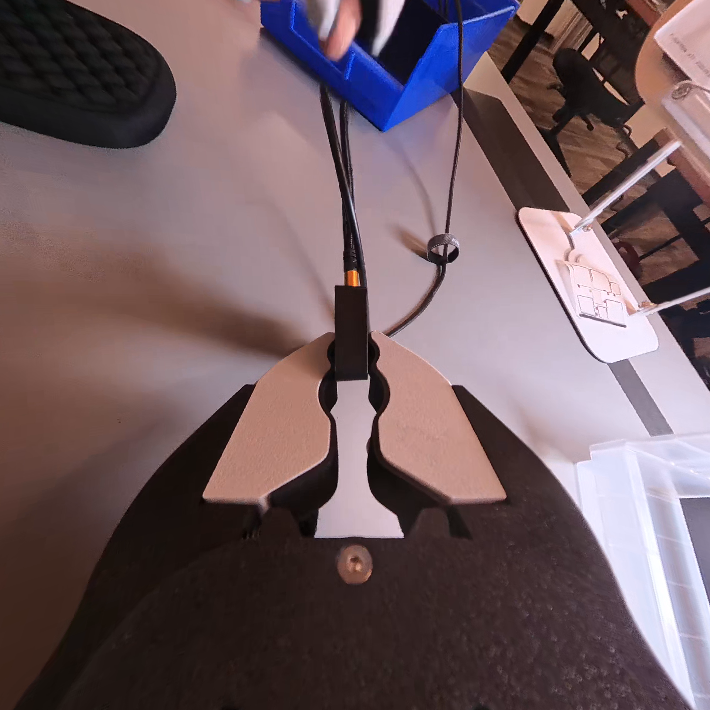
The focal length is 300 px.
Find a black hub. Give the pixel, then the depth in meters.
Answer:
(350, 332), 0.097 meters

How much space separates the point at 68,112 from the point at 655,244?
3.61 m

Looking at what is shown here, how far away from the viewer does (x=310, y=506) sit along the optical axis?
0.242 feet

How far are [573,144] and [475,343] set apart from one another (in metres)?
3.76

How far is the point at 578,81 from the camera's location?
69.66 inches

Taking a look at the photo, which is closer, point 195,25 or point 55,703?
point 55,703

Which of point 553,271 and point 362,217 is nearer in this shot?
point 362,217

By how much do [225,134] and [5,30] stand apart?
0.444ft

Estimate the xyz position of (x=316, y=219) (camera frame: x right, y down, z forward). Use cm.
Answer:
(-3.4, -12.0, 26.3)

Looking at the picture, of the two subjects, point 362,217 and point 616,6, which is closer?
point 362,217

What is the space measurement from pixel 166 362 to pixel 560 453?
12.53 inches

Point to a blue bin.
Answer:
(403,76)

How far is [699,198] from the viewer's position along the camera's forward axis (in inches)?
45.43

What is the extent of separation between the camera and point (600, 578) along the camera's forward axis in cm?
5.1

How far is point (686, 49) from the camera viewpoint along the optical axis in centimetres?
25.1

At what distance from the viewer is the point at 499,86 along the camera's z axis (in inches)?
21.72

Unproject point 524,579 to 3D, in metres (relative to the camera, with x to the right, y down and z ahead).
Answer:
(0.027, 0.036, 0.048)

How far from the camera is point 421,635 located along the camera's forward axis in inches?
1.65

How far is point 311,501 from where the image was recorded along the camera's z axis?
0.07 m
